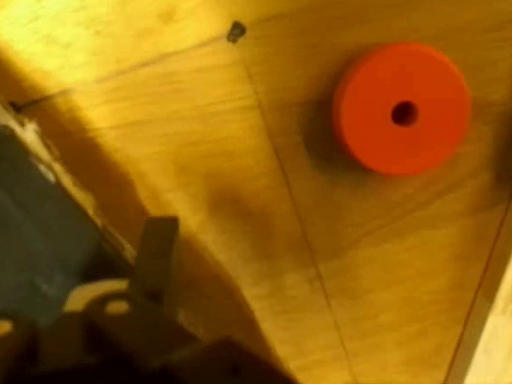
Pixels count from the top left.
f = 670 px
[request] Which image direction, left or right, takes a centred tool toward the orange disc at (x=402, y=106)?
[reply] Right.
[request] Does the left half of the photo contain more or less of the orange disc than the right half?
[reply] Less.
